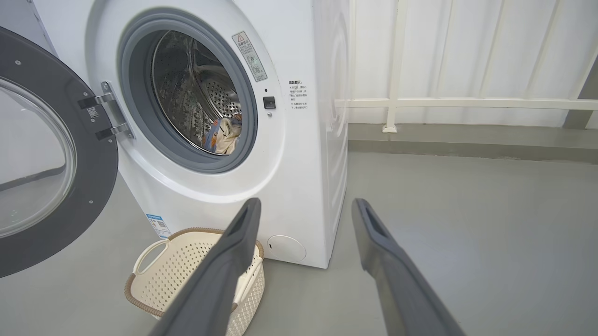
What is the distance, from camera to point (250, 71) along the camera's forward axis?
0.39m

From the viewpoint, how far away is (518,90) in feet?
3.15

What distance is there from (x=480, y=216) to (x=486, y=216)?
1.9cm

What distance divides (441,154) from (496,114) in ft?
1.15

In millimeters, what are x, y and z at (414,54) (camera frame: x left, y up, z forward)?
(-516, 501, 1002)

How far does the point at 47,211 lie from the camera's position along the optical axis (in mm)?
426

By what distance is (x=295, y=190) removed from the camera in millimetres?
474

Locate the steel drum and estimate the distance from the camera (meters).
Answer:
(224, 135), 0.628 meters

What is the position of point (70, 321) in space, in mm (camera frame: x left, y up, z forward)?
(589, -402, 549)

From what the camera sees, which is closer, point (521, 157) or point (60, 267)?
point (60, 267)

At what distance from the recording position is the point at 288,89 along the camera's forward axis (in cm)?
37.2

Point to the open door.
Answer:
(41,164)

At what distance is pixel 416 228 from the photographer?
701 mm

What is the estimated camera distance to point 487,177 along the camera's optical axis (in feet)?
2.92

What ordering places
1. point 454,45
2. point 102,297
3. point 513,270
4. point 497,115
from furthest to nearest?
point 497,115 > point 454,45 > point 102,297 > point 513,270

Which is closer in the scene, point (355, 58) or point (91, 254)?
point (91, 254)

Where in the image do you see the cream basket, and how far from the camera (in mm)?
(187, 265), 632 mm

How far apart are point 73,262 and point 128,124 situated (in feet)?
1.93

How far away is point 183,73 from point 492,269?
3.297 feet

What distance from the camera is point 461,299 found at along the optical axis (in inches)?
19.42
